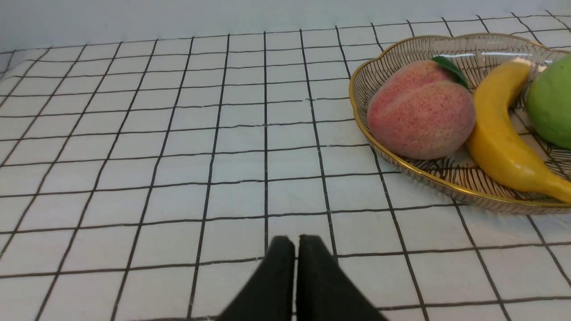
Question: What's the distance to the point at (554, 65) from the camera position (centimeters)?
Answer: 34 centimeters

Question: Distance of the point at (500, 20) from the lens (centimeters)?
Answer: 54 centimeters

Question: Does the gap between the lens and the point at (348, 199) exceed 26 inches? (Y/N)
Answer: N

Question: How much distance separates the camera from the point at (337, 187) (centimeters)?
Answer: 33 centimeters

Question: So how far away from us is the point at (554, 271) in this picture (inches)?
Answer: 11 inches

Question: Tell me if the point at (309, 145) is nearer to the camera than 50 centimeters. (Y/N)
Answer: Y

